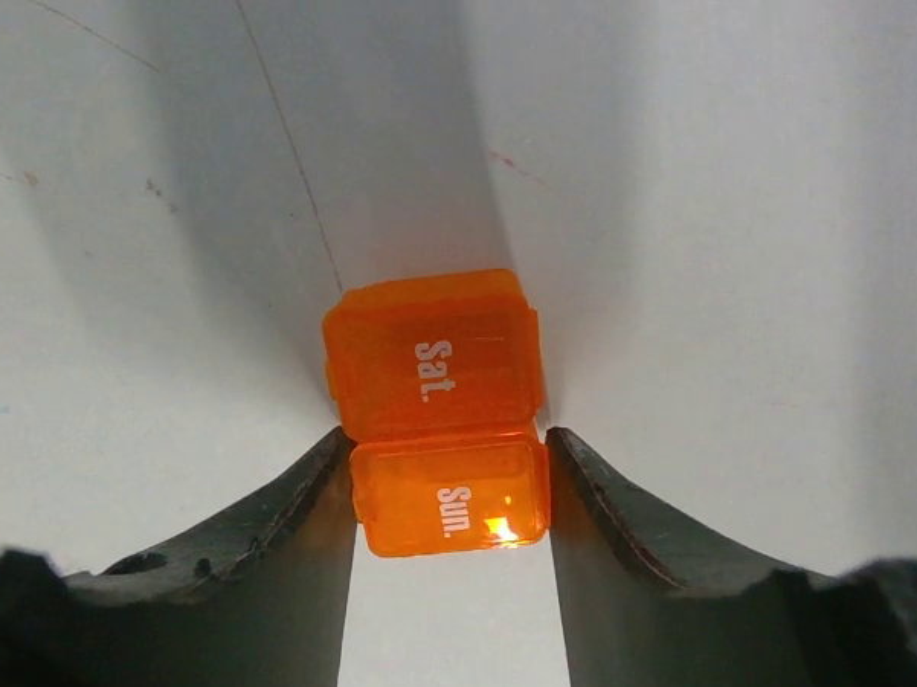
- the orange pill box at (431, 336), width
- Approximately 1.5 inches.
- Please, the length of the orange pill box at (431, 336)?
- Approximately 2.2 inches.
